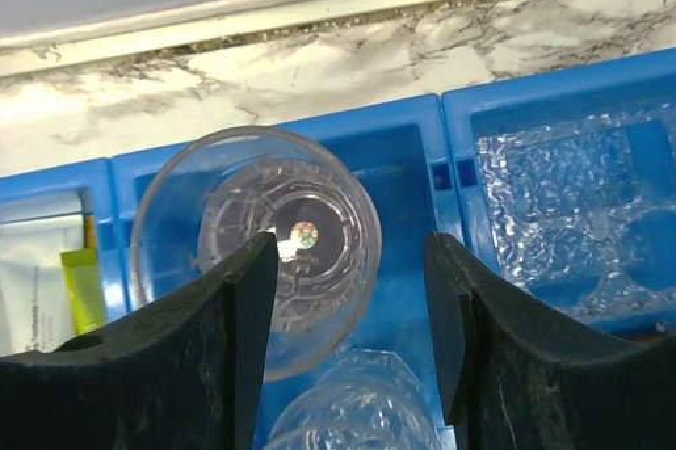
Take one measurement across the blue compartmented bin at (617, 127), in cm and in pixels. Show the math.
True size: about 12.7 cm
Edges: (616, 61), (626, 331)
Apparent size = sqrt((626 - 616)^2 + (331 - 61)^2) = 270 px
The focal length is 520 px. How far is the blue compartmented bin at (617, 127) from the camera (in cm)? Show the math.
Depth = focal length * true size / apparent size = 520 * 12.7 / 270 = 24.5 cm
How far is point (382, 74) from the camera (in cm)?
34.1
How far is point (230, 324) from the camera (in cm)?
9.3
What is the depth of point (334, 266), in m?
0.231
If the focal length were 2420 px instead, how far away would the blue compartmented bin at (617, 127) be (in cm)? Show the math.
Depth = focal length * true size / apparent size = 2420 * 12.7 / 270 = 113.8 cm
